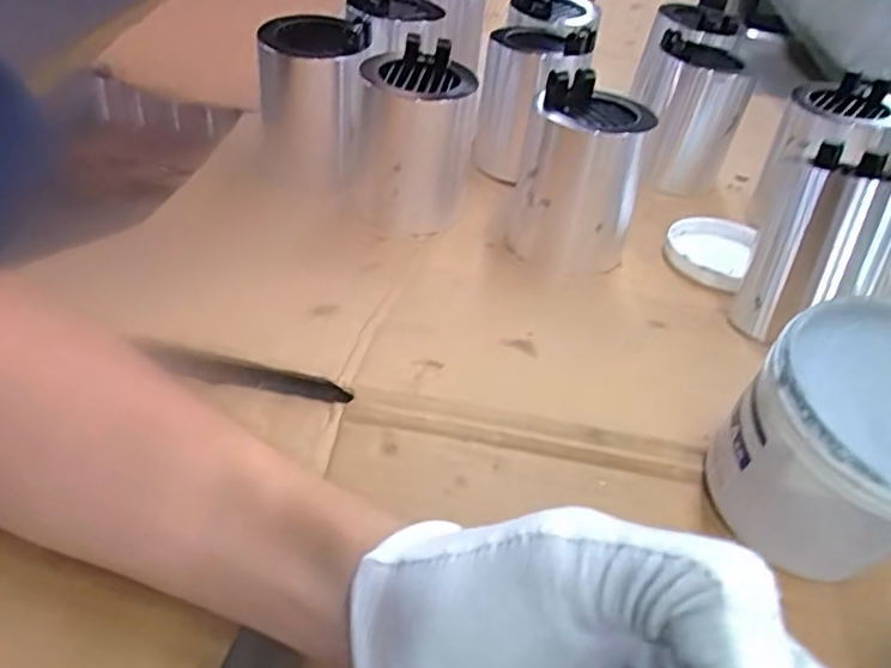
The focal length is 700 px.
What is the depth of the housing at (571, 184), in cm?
50.9
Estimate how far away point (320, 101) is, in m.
0.530
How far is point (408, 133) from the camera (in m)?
0.490
